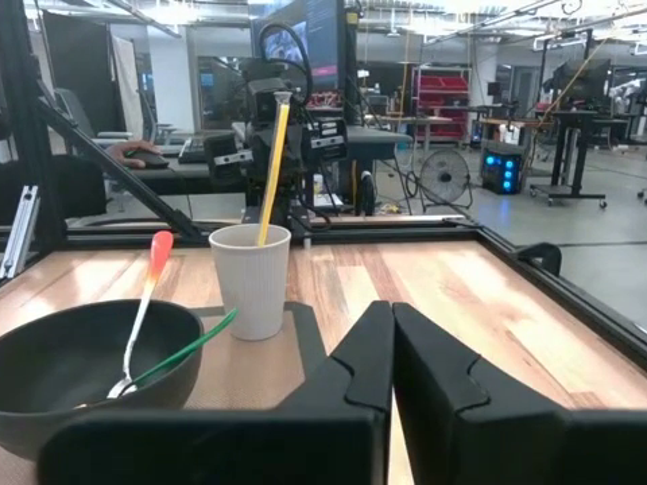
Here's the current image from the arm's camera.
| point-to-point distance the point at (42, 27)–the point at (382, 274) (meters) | 3.96 |
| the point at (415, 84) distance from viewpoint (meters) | 4.88 |
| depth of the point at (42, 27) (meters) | 3.44 |
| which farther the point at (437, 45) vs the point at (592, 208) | point at (437, 45) |
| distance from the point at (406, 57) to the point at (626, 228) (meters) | 2.90 |
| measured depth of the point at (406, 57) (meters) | 4.89 |
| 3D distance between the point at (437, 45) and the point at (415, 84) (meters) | 0.56 |
